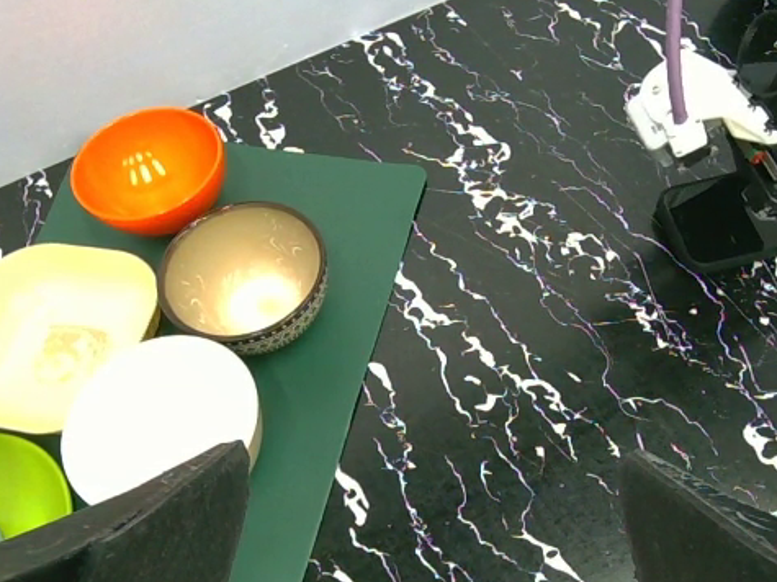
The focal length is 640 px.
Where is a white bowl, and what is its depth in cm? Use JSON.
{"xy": [172, 398], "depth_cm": 39.9}
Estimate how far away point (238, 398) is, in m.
0.385
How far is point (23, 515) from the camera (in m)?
0.408
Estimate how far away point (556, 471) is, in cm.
40.6
